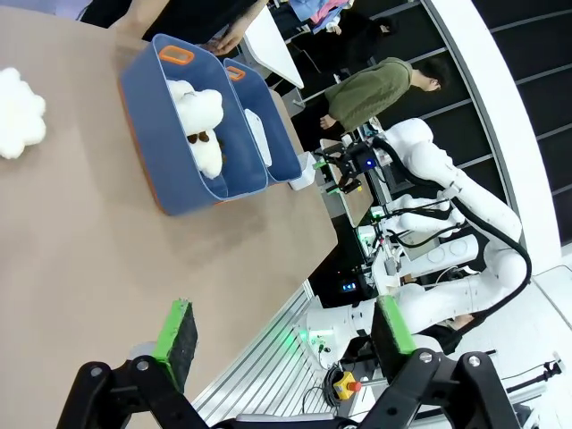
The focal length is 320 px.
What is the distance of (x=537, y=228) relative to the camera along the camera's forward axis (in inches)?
138.71

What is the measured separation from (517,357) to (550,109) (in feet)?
10.502

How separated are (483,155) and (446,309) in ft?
12.923

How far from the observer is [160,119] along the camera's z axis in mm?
407

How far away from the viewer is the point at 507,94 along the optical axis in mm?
3375

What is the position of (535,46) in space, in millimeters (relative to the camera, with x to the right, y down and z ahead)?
(3405, -2347, 2972)

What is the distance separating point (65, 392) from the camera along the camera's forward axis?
23.6 cm

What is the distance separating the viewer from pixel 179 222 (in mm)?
479

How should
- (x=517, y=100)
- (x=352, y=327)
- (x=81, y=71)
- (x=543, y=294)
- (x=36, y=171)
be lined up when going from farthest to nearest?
1. (x=517, y=100)
2. (x=543, y=294)
3. (x=352, y=327)
4. (x=81, y=71)
5. (x=36, y=171)

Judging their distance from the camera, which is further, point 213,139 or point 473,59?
point 473,59

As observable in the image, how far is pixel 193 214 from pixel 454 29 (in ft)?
15.268

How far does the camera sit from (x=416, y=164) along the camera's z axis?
758mm

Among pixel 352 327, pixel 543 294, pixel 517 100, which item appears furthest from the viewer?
pixel 517 100

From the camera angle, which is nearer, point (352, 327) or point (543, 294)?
point (352, 327)

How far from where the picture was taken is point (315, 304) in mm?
1127

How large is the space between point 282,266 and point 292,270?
0.145ft

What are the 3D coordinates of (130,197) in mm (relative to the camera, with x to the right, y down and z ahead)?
(-210, -30, 403)

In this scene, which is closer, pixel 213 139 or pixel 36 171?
pixel 36 171

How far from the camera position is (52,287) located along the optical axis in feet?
0.880

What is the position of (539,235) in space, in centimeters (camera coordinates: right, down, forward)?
(353.2, 22.1, 352.0)

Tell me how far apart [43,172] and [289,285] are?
1.814 feet

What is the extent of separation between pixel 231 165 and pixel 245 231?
0.436ft

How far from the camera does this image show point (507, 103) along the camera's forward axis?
341.1cm
